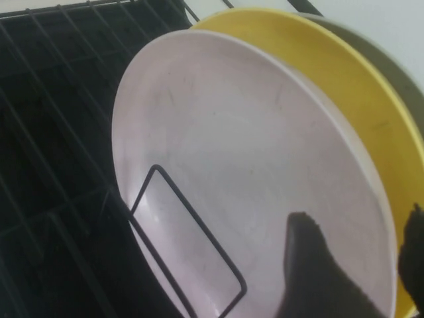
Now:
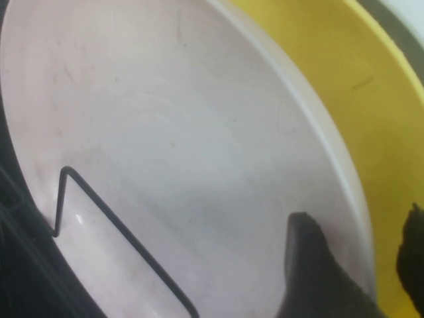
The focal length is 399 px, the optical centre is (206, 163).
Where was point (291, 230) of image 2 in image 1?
on the gripper
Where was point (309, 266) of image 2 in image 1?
on the gripper
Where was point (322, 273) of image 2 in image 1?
on the gripper
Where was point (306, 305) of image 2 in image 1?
on the gripper
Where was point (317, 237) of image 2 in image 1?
on the gripper
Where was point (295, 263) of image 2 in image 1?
on the gripper
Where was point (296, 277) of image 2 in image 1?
on the gripper
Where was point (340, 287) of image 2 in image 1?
on the gripper
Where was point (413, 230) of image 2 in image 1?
on the gripper
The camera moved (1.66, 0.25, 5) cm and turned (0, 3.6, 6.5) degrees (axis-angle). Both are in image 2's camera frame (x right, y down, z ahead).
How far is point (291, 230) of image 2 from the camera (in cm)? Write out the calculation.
Same point in image 1: it moves with the camera, so can't triangulate
Depth ≈ 10.8 cm
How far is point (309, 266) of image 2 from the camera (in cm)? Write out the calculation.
Same point in image 1: it moves with the camera, so can't triangulate
Depth ≈ 8.2 cm
